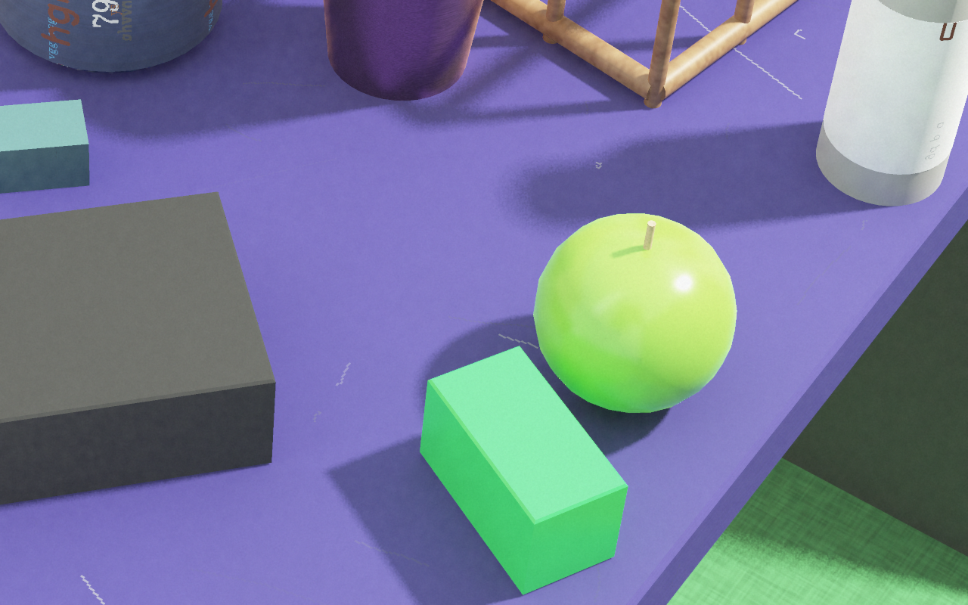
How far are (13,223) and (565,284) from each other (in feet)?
0.56

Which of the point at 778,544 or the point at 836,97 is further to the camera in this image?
the point at 778,544

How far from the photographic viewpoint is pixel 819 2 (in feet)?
3.28

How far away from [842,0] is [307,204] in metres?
0.23

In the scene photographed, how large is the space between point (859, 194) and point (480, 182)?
0.425ft

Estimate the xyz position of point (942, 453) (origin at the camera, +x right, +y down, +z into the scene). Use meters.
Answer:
(0.333, 0.110, 1.976)

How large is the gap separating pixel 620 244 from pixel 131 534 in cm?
17.0

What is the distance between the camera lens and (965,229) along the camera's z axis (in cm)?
183.5

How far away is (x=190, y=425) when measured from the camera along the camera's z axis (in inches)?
31.52

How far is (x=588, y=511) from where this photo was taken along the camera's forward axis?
0.79 meters

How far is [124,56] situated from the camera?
92.6 centimetres

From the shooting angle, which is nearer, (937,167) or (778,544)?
(937,167)

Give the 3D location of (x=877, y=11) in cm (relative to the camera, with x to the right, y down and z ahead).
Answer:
(12.7, -9.4, 87.6)

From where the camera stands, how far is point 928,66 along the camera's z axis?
0.88m

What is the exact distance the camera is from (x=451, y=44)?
929 millimetres

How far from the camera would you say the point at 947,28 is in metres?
0.87

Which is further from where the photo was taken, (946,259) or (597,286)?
(946,259)

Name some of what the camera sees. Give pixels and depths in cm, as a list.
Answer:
- block (522,469): 78.7 cm
